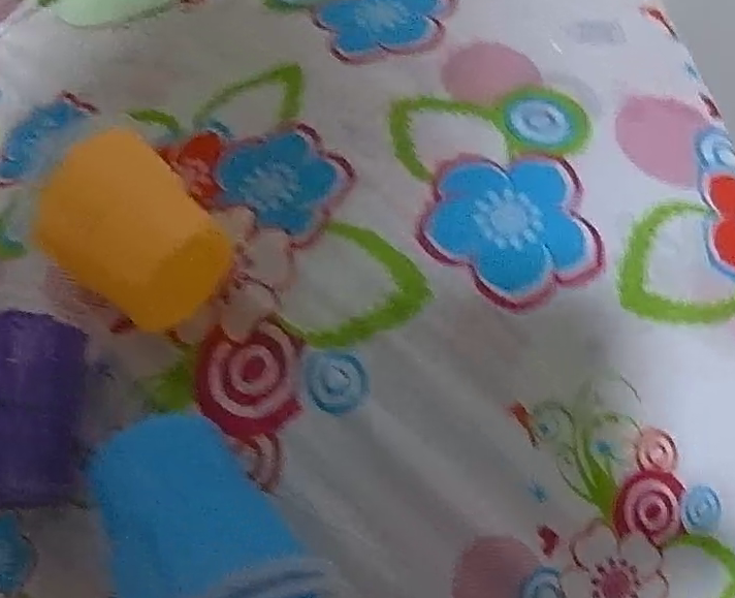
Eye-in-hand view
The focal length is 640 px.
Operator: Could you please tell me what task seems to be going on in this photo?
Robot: The task seems to involve handling or arranging colourful plastic cups on a table.
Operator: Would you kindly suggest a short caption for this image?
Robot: Colourful cups on a floral tablecloth
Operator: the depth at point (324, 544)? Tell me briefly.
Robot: 22.3 centimetres from the camera.
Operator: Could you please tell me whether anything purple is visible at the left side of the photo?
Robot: Yes, there is.
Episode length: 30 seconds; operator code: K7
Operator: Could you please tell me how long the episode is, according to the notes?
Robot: The episode is 30 seconds long.
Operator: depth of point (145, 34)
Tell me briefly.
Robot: 40.3 centimetres, roughly.
